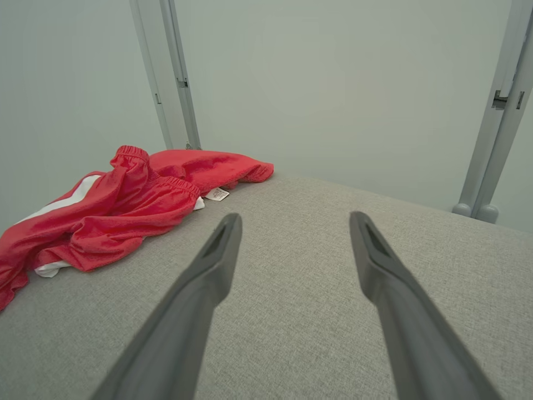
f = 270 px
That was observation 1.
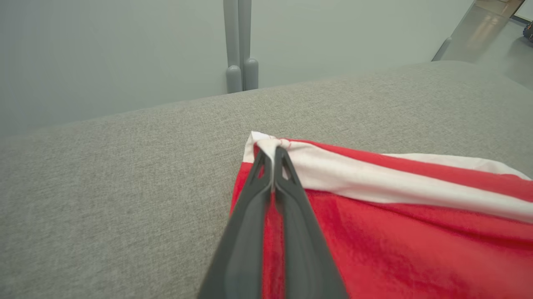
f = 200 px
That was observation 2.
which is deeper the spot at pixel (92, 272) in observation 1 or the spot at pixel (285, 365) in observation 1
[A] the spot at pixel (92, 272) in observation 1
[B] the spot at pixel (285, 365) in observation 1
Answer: [A]
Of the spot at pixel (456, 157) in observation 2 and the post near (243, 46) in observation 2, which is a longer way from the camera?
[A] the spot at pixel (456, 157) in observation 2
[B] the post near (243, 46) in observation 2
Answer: [B]
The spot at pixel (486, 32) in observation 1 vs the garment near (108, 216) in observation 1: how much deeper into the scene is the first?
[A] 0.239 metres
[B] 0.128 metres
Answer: [B]
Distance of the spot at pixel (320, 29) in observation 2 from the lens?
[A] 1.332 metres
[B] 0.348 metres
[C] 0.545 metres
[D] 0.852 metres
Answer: [C]
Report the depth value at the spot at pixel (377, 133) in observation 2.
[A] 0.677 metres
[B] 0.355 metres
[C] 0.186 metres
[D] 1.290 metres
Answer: [C]
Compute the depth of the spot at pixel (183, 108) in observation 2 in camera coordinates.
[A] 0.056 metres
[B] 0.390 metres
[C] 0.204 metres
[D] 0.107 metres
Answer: [C]
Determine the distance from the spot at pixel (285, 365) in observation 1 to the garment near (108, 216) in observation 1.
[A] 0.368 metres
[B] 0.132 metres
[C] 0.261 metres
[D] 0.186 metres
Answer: [C]
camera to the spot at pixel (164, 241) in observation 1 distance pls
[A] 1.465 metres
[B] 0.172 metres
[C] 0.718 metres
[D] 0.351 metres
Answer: [D]
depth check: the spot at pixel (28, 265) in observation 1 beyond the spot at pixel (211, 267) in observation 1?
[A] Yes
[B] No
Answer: [A]
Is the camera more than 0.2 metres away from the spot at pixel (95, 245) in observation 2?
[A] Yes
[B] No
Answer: [B]
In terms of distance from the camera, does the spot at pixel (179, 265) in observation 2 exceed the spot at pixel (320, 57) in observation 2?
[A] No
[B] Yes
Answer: [A]
